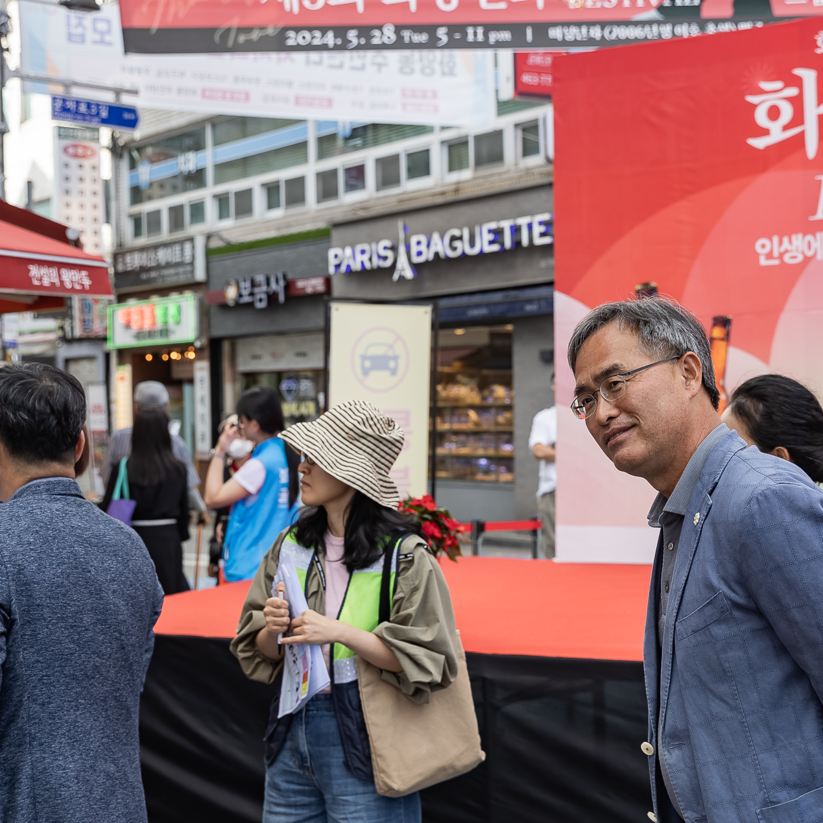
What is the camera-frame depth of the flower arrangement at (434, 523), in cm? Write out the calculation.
Edge pixels: (400, 504), (460, 552)
Real size across the line of sight ≈ 25.1 cm
Apparent size = √((460 − 400)² + (552 − 504)²) = 77 px
Focal length ≈ 1100 px
Distance from the camera = focal length × real size / apparent size = 1100 × 25.1 / 77 = 358.6 cm
